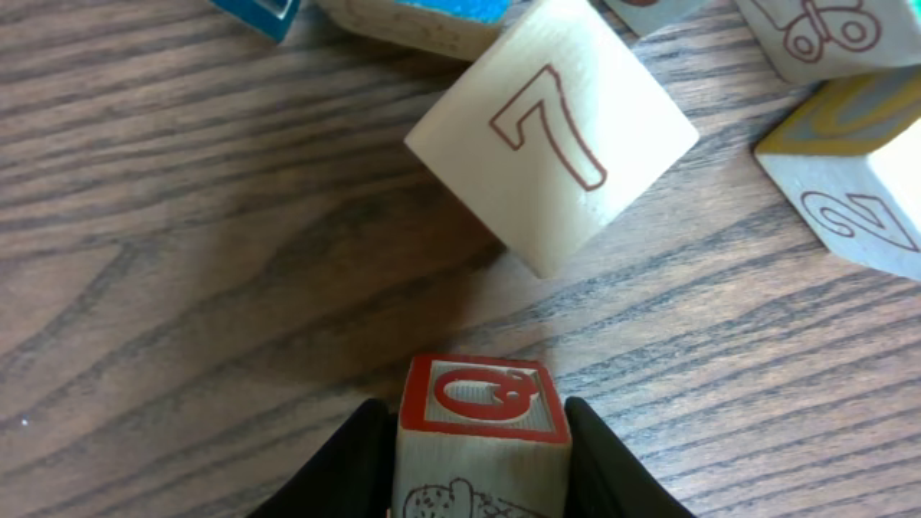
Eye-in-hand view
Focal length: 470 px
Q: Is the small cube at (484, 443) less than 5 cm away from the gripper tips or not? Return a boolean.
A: true
